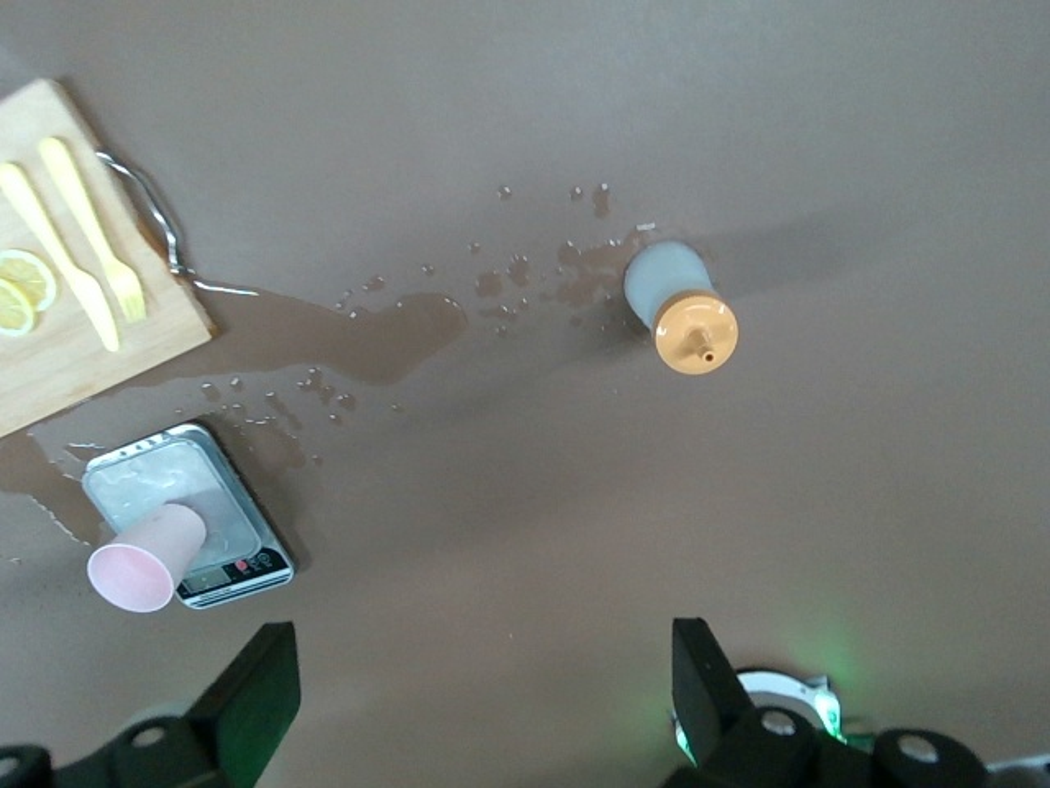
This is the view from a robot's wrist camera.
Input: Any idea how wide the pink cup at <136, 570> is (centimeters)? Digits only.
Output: 6.9
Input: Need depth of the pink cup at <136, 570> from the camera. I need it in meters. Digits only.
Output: 0.562
